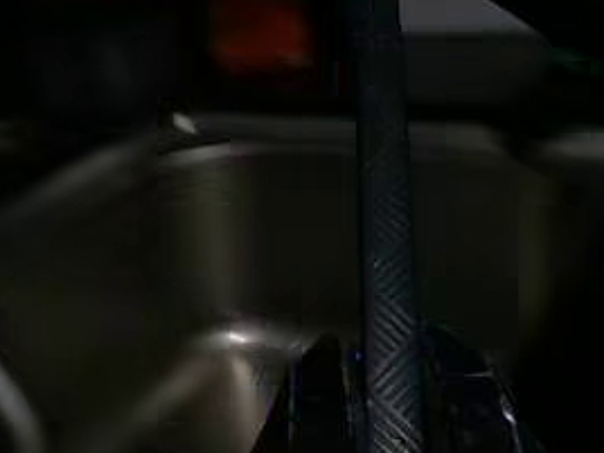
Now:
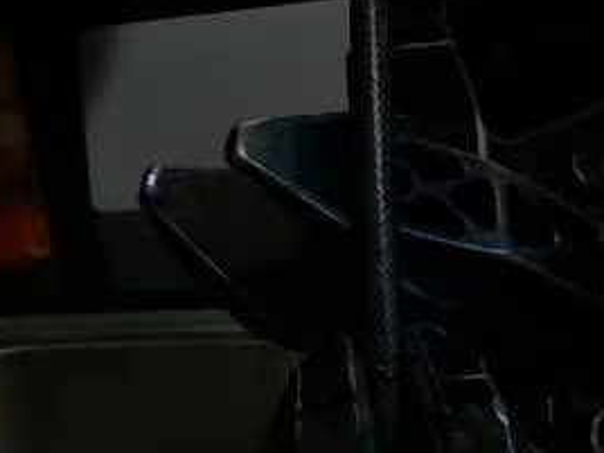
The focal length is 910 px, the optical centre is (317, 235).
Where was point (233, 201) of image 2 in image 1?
moved
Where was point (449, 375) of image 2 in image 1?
on the gripper
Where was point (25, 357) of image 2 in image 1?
[270, 155]
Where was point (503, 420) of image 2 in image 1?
on the gripper
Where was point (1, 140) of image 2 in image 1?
out of view
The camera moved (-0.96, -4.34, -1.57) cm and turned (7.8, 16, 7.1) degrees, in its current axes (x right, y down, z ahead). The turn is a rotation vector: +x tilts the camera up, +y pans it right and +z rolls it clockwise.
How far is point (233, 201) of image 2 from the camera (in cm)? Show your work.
Match in image 1: it moved, so can't triangulate
Estimated depth: about 12.9 cm
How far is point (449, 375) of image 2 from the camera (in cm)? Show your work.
Match in image 1: it moves with the camera, so can't triangulate
Estimated depth: about 9.1 cm
